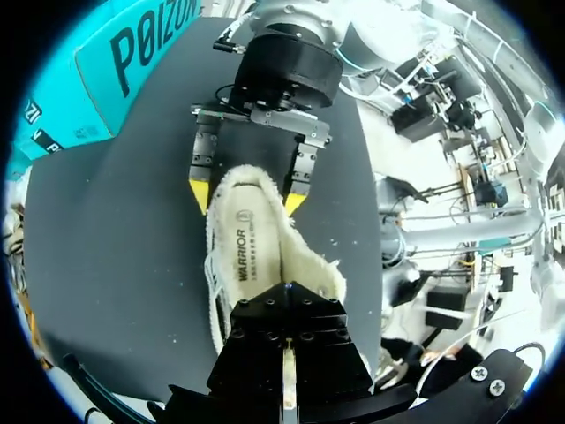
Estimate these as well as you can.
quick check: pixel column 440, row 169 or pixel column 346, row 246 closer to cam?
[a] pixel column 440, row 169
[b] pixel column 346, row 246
[b] pixel column 346, row 246
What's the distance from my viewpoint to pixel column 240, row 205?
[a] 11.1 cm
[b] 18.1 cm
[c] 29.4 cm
[b] 18.1 cm
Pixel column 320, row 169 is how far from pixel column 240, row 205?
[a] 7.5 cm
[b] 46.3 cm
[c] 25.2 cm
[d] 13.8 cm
[d] 13.8 cm
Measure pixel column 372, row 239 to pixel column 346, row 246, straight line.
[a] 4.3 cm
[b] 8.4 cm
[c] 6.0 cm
[c] 6.0 cm
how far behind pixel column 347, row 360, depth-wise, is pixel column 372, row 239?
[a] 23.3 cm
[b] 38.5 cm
[a] 23.3 cm
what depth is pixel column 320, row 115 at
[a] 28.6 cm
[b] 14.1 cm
[a] 28.6 cm
